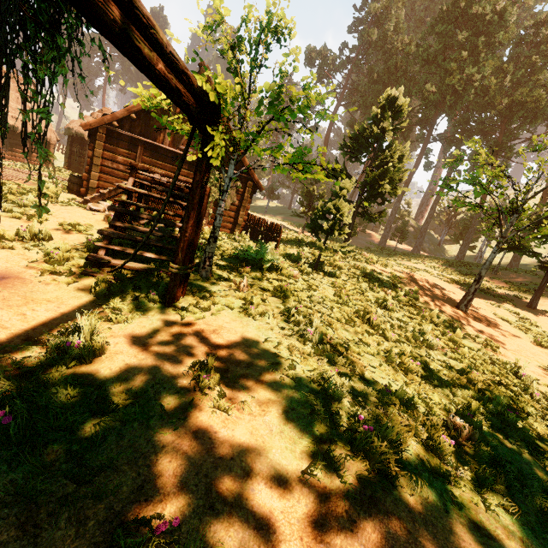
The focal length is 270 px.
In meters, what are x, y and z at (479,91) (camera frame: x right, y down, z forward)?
(19.89, -17.73, 26.58)

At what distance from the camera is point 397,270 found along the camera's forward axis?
565 inches

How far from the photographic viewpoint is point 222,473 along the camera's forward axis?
7.65 ft

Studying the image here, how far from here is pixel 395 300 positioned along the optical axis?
986cm

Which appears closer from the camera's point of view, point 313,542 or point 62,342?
point 313,542

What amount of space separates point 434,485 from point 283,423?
1.62 metres

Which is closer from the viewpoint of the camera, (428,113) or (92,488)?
(92,488)

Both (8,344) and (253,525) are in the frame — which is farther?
(8,344)

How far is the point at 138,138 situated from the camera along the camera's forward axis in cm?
1370

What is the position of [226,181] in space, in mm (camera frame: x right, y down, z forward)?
(-1026, -1987, 5914)

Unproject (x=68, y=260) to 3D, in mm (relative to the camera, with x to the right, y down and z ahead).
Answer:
(-4245, -275, 5672)

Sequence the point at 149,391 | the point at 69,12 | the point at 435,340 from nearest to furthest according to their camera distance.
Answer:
the point at 69,12, the point at 149,391, the point at 435,340

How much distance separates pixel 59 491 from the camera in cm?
198

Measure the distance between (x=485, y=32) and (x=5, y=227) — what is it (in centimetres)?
4192

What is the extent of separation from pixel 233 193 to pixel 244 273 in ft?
33.8

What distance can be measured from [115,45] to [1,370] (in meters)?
3.29

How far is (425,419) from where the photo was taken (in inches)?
146

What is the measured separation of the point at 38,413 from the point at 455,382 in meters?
6.44

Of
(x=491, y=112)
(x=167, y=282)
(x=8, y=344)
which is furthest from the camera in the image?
(x=491, y=112)

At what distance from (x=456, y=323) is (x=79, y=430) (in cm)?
1125

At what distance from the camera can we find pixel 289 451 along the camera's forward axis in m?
2.71

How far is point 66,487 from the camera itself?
2.02 m

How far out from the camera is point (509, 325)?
11.6 metres
